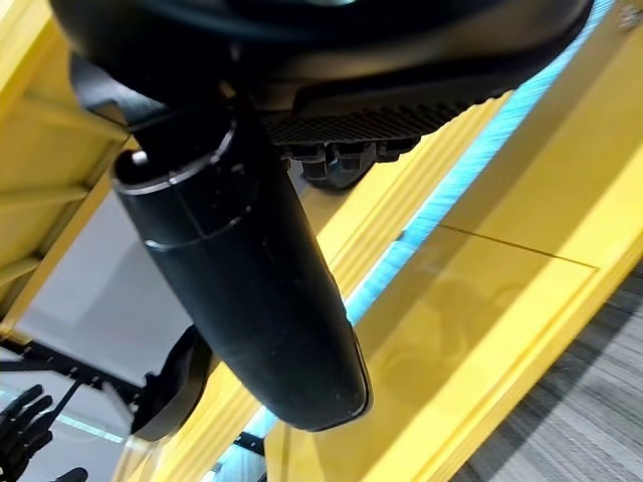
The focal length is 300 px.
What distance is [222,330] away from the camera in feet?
0.21

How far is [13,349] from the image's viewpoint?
2.280ft

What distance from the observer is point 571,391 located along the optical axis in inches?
20.40

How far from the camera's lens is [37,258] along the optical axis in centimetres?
65.3

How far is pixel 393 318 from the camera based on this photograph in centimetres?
68.7

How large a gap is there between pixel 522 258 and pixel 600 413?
28.6 cm

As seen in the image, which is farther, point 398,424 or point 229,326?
point 398,424

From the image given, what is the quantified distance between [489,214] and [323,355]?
707 mm

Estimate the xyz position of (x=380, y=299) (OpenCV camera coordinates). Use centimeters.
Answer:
(15.4, 12.8, 77.0)

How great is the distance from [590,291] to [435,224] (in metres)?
0.40

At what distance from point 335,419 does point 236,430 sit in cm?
32.0

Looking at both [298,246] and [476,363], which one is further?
[476,363]

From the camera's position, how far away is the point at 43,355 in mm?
727

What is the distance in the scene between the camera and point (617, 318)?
1.684 feet

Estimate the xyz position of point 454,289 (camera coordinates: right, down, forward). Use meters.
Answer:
(0.268, 0.080, 0.600)

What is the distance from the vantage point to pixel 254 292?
0.200ft

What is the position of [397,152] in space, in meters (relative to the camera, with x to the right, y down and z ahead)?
(0.026, -0.033, 0.103)

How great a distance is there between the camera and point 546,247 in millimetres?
514

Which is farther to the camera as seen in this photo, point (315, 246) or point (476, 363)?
point (476, 363)

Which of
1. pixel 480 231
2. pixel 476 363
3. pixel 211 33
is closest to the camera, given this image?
pixel 211 33

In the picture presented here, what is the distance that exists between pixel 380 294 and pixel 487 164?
0.43 metres

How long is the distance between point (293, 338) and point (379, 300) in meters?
0.73

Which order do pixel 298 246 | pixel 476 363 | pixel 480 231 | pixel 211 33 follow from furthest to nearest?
pixel 480 231
pixel 476 363
pixel 298 246
pixel 211 33
